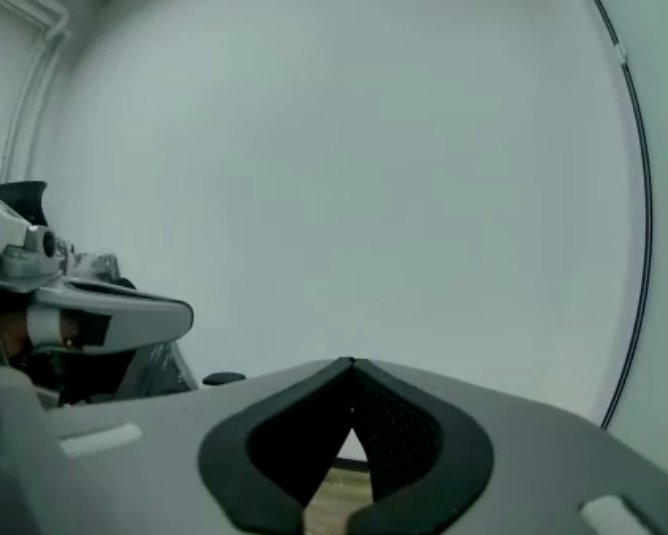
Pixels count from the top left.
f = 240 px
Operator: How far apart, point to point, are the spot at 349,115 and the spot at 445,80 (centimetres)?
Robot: About 37.5 cm
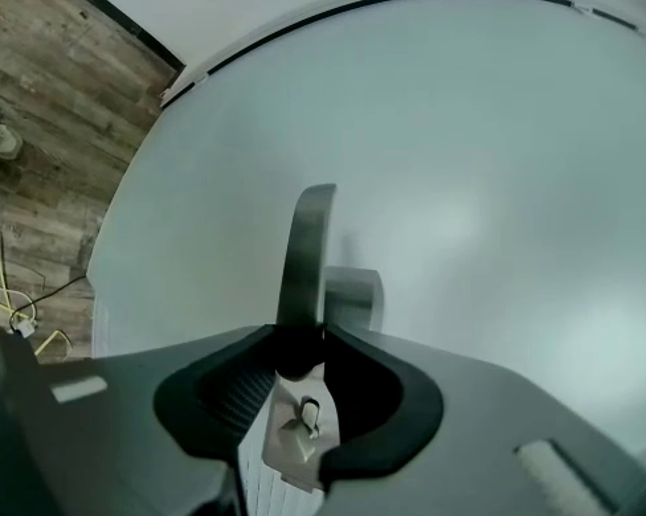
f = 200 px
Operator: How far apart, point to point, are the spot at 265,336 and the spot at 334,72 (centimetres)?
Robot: About 42.4 cm
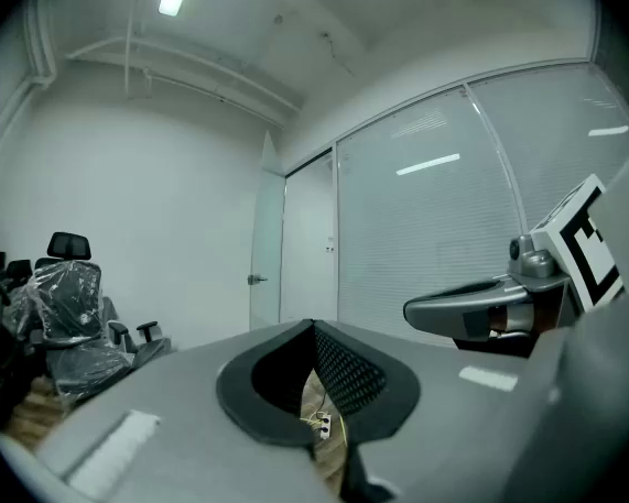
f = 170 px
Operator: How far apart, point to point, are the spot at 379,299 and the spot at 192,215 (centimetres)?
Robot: About 191.8 cm
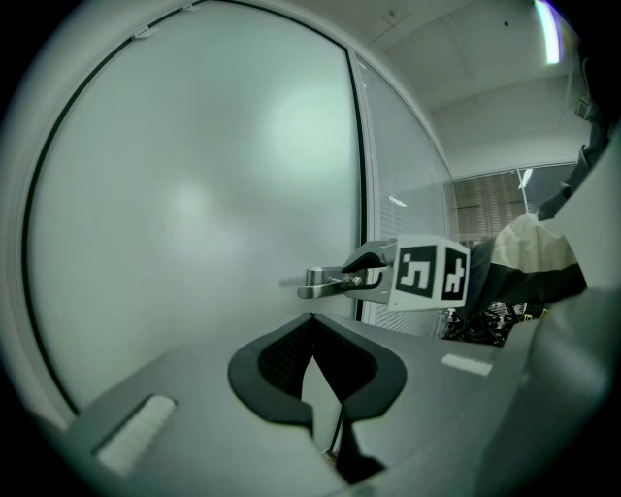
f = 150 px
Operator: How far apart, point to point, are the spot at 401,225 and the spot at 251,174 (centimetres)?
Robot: About 54.2 cm
